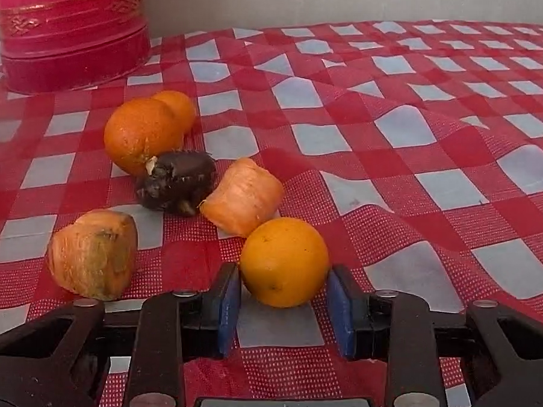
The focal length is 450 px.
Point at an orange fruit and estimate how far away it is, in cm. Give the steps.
Position in the image: (283, 262)
Endpoints: (275, 218), (292, 305)
Apparent size = sqrt((292 - 275)^2 + (305 - 218)^2) = 89 px
True size: about 3.0 cm
Distance = focal length * true size / apparent size = 450 * 3.0 / 89 = 15.2 cm
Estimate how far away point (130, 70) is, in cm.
38.3
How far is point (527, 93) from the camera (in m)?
0.35
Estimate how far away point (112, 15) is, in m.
0.35
